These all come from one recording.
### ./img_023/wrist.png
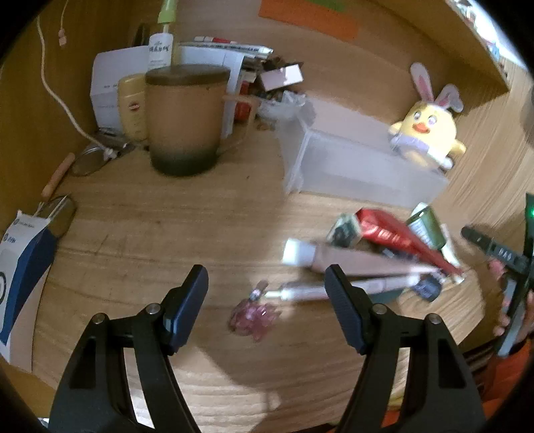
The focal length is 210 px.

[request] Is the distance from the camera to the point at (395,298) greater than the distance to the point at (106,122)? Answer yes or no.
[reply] No
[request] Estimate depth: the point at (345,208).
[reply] 23.7 cm
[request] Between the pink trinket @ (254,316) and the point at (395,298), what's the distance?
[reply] 13.8 cm
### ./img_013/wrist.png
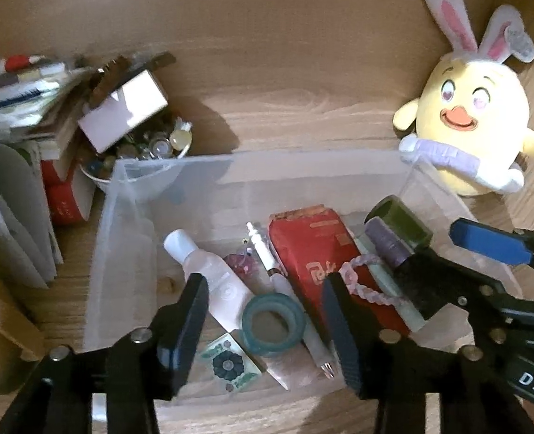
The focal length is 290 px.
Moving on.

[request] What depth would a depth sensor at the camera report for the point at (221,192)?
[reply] 22.1 cm
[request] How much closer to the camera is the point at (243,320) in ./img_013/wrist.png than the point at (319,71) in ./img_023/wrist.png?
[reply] 18.2 cm
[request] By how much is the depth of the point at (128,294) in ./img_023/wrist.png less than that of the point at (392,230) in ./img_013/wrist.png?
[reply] 10.3 cm
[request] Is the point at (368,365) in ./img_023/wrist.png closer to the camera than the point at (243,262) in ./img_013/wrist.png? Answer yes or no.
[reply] Yes
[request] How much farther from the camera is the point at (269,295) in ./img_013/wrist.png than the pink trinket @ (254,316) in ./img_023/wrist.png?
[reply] 4.4 cm
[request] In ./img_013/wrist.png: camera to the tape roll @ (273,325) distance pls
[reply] 17.6 cm
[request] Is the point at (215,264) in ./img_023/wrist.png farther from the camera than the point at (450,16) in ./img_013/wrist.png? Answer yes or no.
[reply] No
